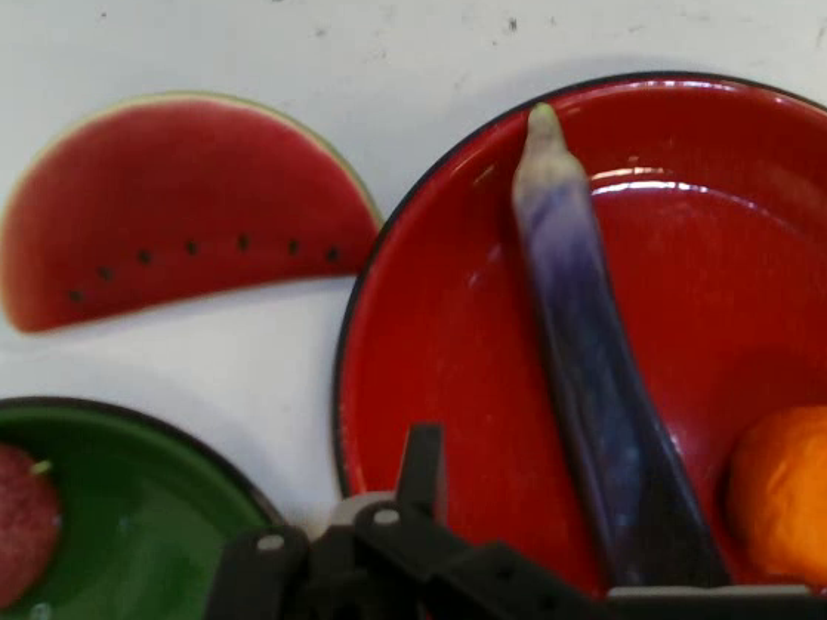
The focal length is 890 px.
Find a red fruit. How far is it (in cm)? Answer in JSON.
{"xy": [22, 518], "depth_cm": 30.5}
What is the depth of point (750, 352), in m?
0.351
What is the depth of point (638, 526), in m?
0.304
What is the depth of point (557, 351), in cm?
32.5
